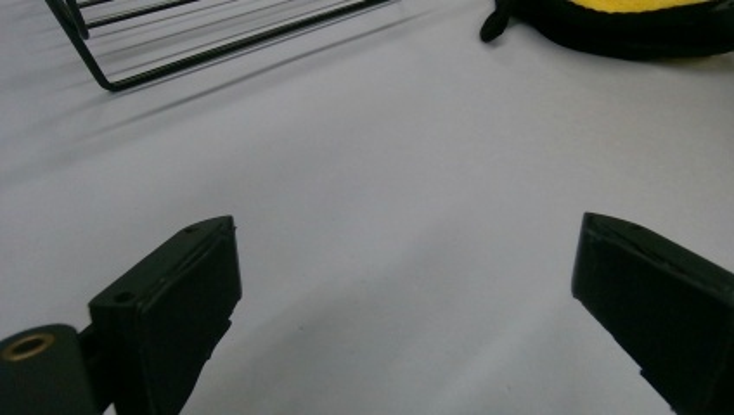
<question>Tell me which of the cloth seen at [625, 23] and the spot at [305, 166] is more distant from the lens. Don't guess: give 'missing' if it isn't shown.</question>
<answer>Probably the cloth seen at [625, 23].</answer>
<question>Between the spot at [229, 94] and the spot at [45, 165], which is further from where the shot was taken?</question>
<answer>My answer is the spot at [229, 94].</answer>
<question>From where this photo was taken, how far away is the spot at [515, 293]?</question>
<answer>Close to 14.6 cm.</answer>
